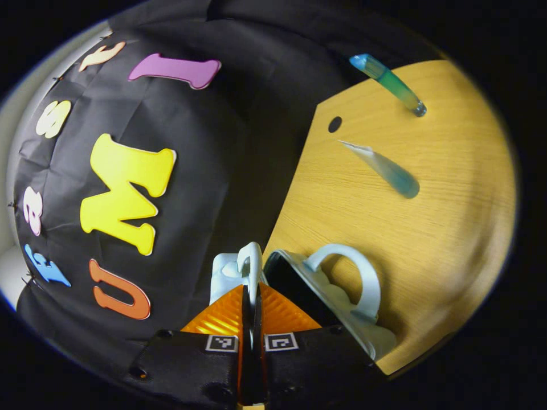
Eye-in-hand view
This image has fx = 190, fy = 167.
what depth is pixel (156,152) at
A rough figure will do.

0.38 meters

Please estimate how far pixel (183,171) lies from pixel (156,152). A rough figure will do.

0.10 meters

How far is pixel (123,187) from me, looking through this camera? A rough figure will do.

0.36 meters

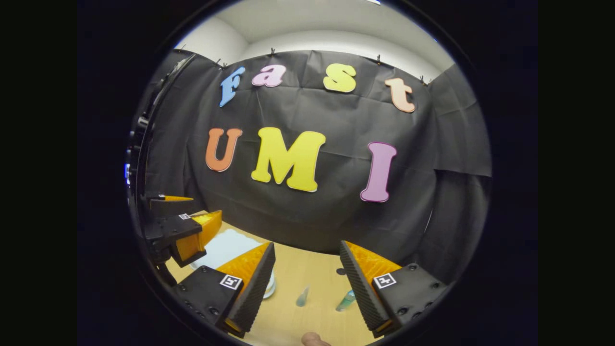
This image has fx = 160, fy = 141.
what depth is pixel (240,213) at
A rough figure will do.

0.88 meters

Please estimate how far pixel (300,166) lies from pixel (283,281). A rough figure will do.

0.60 meters

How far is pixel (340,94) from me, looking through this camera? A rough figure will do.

0.68 meters

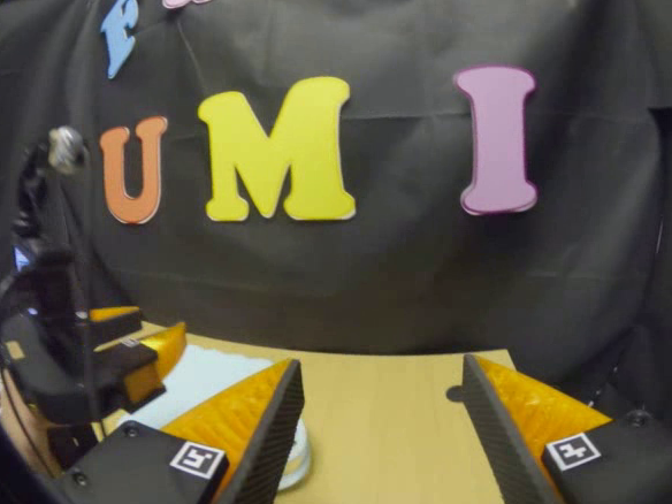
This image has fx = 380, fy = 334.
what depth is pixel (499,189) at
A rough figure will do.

0.67 meters

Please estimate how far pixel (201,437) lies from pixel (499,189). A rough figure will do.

0.71 meters

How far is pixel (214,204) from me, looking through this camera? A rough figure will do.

0.82 meters

